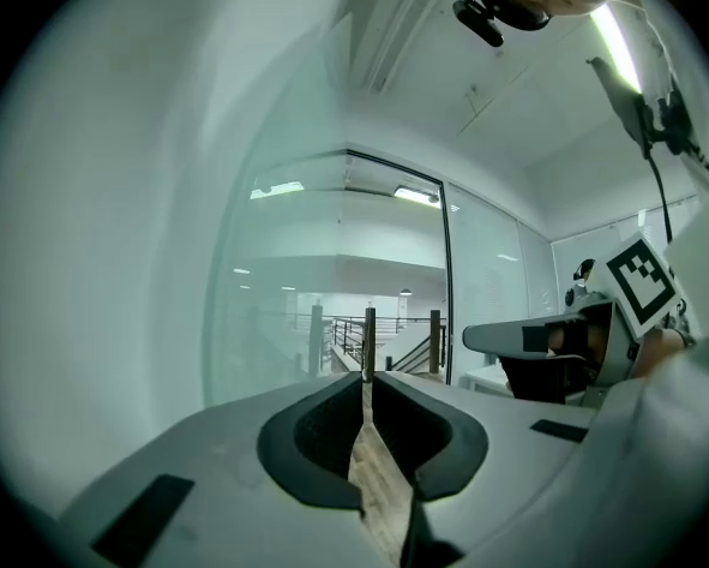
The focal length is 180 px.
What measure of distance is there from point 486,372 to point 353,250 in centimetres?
239.8

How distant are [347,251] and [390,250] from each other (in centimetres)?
75.7

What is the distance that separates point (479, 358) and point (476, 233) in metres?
1.076

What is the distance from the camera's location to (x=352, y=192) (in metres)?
2.981

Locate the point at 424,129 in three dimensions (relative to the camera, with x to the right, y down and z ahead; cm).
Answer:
(67.0, -154.0, 139.5)

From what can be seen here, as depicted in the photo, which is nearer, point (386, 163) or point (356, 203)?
point (386, 163)

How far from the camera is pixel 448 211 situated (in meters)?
1.310

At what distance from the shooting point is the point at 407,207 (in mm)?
3208

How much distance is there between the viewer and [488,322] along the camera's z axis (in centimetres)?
130.9

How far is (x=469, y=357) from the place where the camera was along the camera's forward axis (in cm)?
119.3

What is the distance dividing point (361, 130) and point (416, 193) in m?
1.537

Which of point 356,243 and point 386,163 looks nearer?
point 386,163

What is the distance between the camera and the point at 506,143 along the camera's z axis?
1.744 metres

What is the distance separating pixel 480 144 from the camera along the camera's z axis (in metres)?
1.698

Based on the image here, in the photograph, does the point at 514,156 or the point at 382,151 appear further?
the point at 514,156

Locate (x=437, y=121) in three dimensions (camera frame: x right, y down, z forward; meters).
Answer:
(0.896, -1.809, 1.493)

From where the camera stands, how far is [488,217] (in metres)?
1.479
